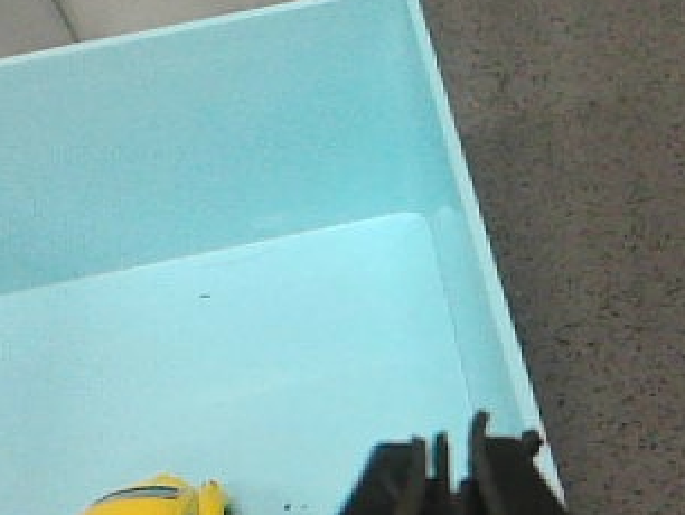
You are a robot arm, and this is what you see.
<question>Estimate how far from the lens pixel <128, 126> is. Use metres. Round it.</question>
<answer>I'd estimate 0.42 m.</answer>
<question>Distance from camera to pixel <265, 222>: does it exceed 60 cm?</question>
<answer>nope</answer>
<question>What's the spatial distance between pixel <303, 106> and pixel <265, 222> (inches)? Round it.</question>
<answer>Looks like 2 in.</answer>
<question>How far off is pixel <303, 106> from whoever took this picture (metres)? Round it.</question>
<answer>I'd say 0.42 m.</answer>
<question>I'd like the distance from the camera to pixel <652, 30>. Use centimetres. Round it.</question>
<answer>Depth: 52 cm.</answer>
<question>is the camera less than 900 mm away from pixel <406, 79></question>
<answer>yep</answer>
